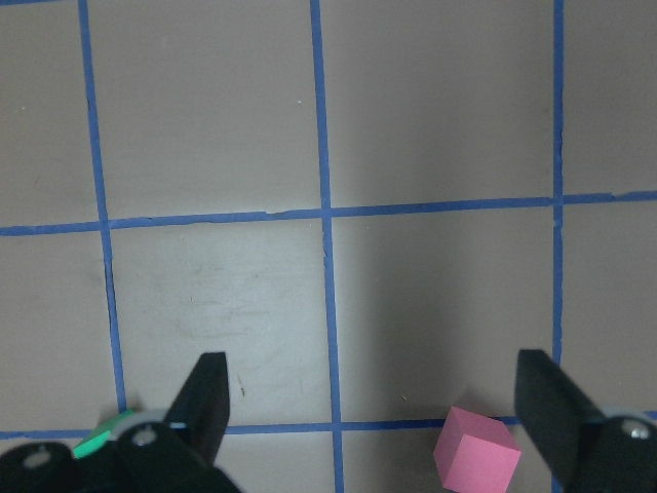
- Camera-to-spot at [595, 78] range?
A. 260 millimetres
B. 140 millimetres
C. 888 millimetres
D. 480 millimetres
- D
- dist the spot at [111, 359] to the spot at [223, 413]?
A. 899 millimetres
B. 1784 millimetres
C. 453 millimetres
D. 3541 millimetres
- C
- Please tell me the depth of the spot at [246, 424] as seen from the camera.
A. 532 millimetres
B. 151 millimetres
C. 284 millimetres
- A
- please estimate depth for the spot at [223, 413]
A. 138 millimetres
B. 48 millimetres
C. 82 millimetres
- A
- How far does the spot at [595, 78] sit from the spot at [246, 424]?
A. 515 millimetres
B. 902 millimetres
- A
